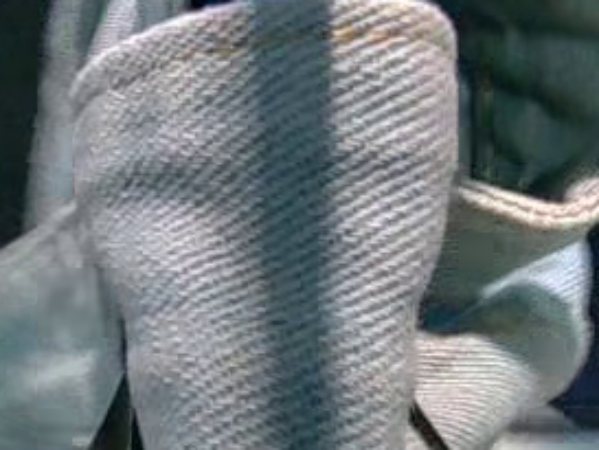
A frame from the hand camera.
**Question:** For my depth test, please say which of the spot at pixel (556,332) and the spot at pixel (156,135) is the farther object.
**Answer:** the spot at pixel (556,332)

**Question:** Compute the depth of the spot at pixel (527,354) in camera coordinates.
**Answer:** ~10.6 cm

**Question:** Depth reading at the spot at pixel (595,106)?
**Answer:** ~9.3 cm

